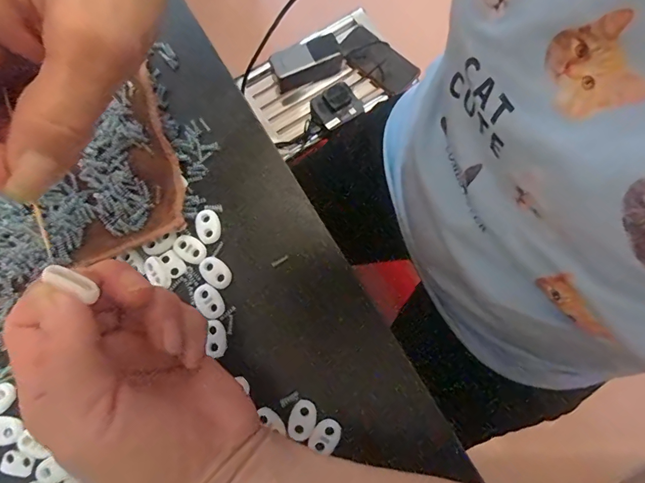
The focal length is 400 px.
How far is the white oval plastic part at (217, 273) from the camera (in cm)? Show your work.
Opposite edges: (203, 259), (228, 285)
True size ≈ 2.3 cm
Size in the image = sqrt((228 - 203)^2 + (285 - 259)^2) = 36 px
Distance = focal length * true size / size in the image = 400 * 2.3 / 36 = 25.6 cm
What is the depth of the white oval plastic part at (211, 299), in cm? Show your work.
Opposite edges: (196, 288), (221, 315)
True size ≈ 2.3 cm
Size in the image = sqrt((221 - 196)^2 + (315 - 288)^2) = 37 px
Distance = focal length * true size / size in the image = 400 * 2.3 / 37 = 24.9 cm
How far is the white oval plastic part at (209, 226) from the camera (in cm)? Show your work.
Opposite edges: (208, 209), (208, 244)
True size ≈ 2.3 cm
Size in the image = 244 - 209 = 35 px
Distance = focal length * true size / size in the image = 400 * 2.3 / 35 = 26.3 cm
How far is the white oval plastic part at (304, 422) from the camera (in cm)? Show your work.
Opposite edges: (309, 400), (295, 440)
True size ≈ 2.5 cm
Size in the image = sqrt((309 - 295)^2 + (440 - 400)^2) = 42 px
Distance = focal length * true size / size in the image = 400 * 2.5 / 42 = 23.8 cm
